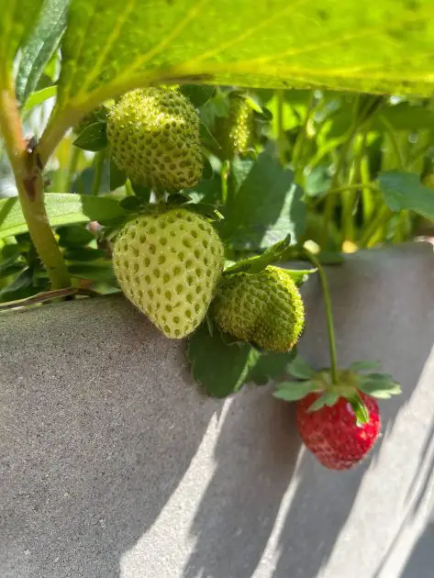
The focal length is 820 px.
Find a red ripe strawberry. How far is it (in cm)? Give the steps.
Pixel: (338, 430)
Edge pixels: (296, 421), (375, 439)
Size in the image = sqrt((375 - 296)^2 + (439 - 421)^2) = 81 px
Real size: about 2.5 cm
Depth = focal length * real size / size in the image = 820 * 2.5 / 81 = 25.3 cm
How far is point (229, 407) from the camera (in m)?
0.238
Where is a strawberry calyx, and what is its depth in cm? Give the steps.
Pixel: (338, 386)
Edge pixels: (279, 383), (400, 389)
Size in the image = sqrt((400 - 279)^2 + (389 - 383)^2) = 121 px
Real size: about 3.8 cm
Depth = focal length * real size / size in the image = 820 * 3.8 / 121 = 25.8 cm
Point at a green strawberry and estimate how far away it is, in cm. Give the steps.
Pixel: (170, 268)
Edge pixels: (160, 214), (182, 337)
Size in the image = sqrt((182 - 160)^2 + (337 - 214)^2) = 125 px
Real size: about 2.9 cm
Depth = focal length * real size / size in the image = 820 * 2.9 / 125 = 19.0 cm
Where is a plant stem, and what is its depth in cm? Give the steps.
Pixel: (328, 314)
Edge pixels: (309, 250), (337, 383)
Size in the image = sqrt((337 - 309)^2 + (383 - 250)^2) = 136 px
Real size: about 4.3 cm
Depth = focal length * real size / size in the image = 820 * 4.3 / 136 = 25.9 cm
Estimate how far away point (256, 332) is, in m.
0.213
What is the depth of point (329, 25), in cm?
15.8
